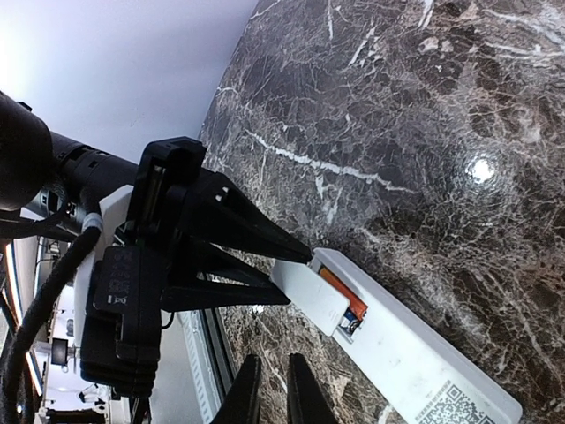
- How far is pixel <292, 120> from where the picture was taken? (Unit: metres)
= 0.288
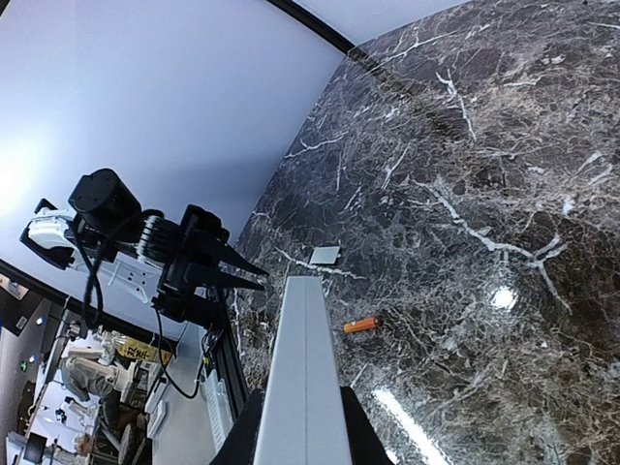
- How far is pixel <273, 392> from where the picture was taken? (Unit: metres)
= 0.076
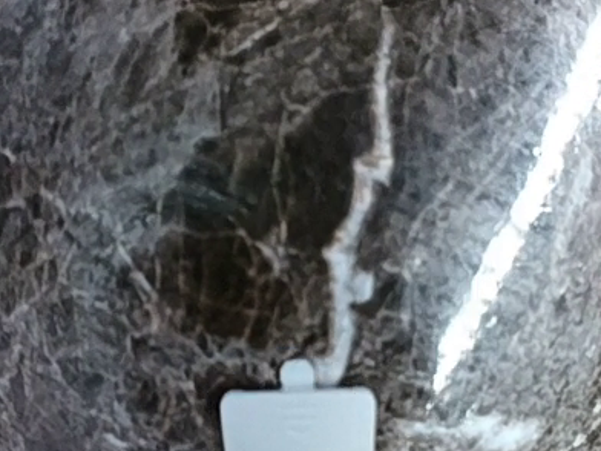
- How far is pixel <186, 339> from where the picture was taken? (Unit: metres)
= 0.076
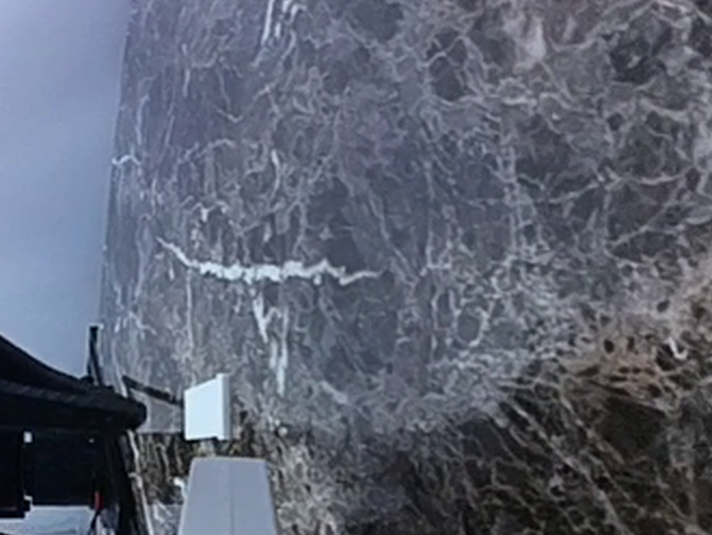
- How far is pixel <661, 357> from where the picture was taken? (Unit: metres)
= 0.103
